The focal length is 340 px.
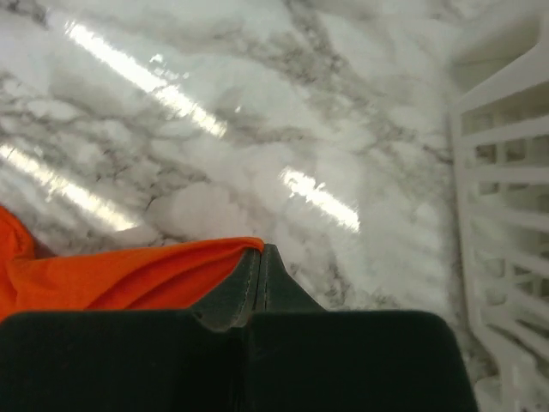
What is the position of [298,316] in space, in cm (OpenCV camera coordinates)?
(0.2, 1.1, 3.4)

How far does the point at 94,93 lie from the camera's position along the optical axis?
0.778 feet

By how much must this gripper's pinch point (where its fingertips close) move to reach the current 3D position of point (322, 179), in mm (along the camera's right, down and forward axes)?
(40, -40, 101)

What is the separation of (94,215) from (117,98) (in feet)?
0.282

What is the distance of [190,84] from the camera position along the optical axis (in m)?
0.239

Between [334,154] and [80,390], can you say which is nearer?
[80,390]

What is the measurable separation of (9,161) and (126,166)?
0.083 m

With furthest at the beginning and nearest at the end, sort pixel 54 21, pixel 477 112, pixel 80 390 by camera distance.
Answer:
pixel 54 21, pixel 477 112, pixel 80 390

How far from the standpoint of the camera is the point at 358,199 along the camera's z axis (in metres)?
0.252

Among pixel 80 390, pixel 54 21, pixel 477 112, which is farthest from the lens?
pixel 54 21

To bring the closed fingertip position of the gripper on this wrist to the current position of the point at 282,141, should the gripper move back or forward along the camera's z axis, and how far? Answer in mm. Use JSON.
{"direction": "forward", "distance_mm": 97}

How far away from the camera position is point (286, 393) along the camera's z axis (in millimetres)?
30

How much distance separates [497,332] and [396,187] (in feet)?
0.382

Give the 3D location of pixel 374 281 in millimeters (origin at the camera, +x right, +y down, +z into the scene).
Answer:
(75, 56, 259)

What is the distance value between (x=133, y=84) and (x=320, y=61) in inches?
5.30

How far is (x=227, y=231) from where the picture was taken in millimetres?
251

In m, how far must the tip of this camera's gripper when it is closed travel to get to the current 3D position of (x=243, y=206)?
0.104

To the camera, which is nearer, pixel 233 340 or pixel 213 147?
pixel 233 340

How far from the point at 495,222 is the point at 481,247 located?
4.1 centimetres

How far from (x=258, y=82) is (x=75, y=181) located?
150mm

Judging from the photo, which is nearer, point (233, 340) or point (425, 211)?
point (233, 340)

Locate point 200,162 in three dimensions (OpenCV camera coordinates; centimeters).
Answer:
(-5.6, -3.3, 24.5)

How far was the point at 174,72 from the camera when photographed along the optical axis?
0.238m

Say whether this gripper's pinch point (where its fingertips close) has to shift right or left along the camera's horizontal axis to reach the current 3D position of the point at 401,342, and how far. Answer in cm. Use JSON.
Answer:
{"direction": "right", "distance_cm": 1.8}

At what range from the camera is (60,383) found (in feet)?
0.099

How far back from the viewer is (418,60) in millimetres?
245

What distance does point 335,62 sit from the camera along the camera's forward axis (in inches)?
9.54
